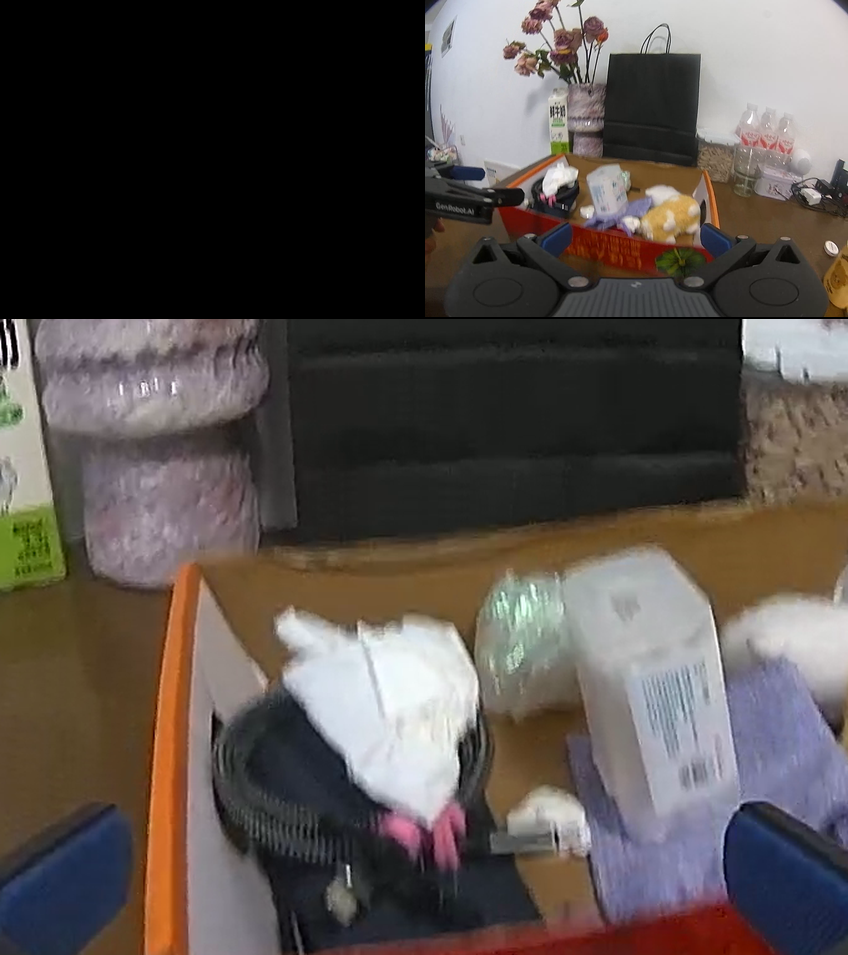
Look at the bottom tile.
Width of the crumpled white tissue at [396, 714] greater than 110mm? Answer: No.
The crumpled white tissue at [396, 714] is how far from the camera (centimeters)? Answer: 26.3
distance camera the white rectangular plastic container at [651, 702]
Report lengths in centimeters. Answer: 27.8
